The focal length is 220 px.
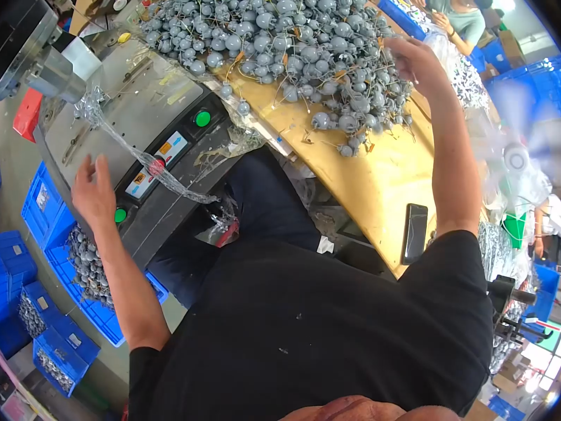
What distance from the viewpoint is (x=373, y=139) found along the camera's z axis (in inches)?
17.87

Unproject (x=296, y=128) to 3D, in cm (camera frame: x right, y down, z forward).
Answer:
(3.4, -16.7, 42.2)

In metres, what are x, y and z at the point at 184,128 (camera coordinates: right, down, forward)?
(-0.199, -0.173, 0.397)

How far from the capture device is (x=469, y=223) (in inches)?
9.01

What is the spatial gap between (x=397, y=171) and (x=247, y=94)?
389 millimetres

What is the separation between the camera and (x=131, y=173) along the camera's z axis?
1.159 feet

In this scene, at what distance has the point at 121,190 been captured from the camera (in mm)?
354

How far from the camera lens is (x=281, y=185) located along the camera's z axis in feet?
1.72

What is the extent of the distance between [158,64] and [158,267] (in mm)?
500

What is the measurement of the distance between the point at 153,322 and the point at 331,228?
3.667ft

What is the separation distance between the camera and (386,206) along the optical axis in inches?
18.25

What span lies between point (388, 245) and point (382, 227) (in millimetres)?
51

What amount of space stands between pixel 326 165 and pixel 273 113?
0.502ft

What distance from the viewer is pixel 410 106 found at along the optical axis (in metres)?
0.47

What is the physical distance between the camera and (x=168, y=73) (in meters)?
0.35

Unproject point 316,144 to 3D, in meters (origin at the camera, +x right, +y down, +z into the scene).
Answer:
(0.075, -0.135, 0.425)

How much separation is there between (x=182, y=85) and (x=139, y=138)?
5.57 inches

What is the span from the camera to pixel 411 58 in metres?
0.23
